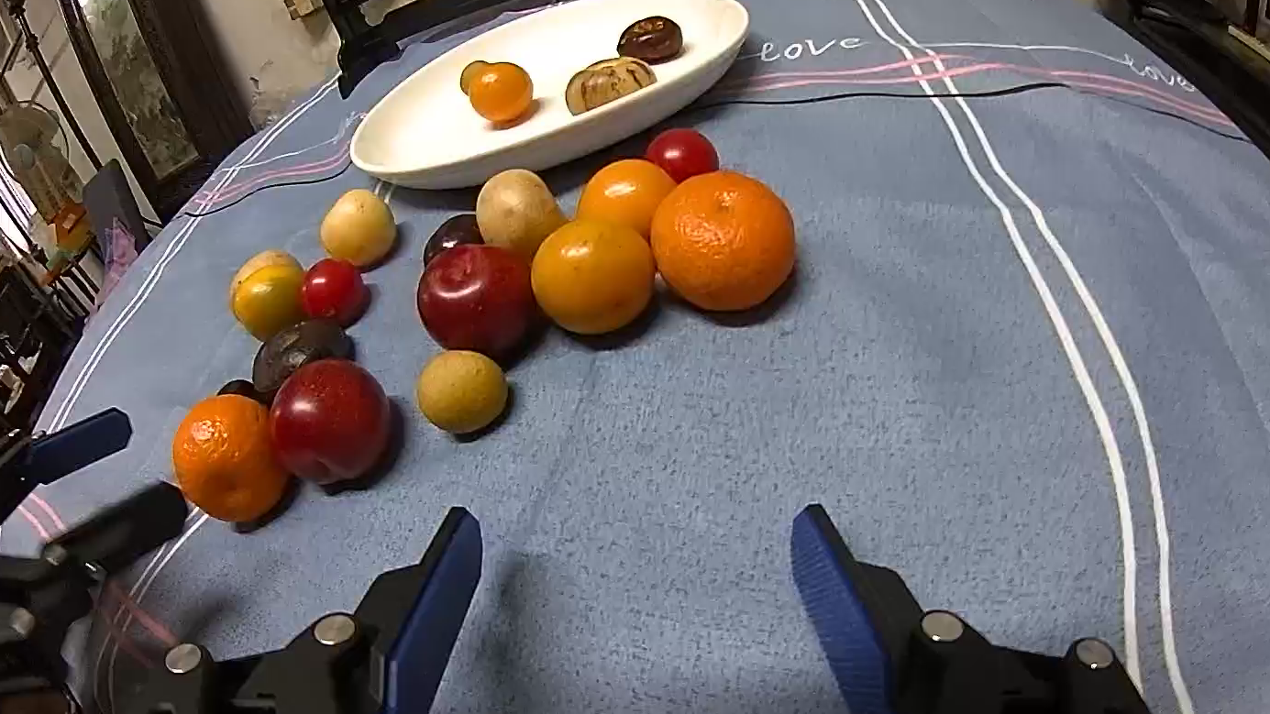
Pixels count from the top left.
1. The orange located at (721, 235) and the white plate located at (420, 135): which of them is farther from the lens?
the white plate
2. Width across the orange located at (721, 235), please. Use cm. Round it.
4 cm
